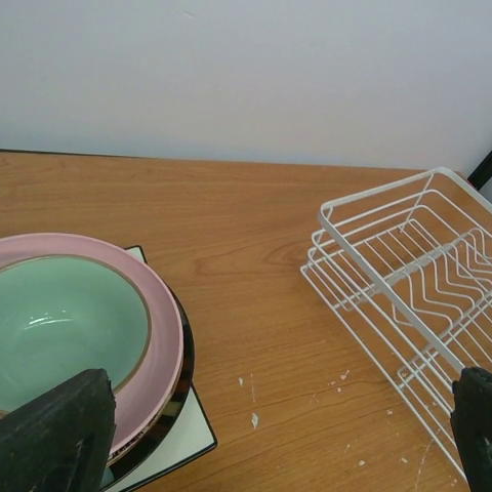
Question: Would pulling the bowl at (47, 318) to the right bring it closer to the centre of the photo?
Answer: yes

Question: Is it true that the part of the pink plate at (142, 397) is anywhere but the left half of the image?
Answer: no

Question: If an object sitting exactly at the photo's centre swapped places with the bowl at (47, 318), which way would the bowl at (47, 318) move, right or left?
Answer: right

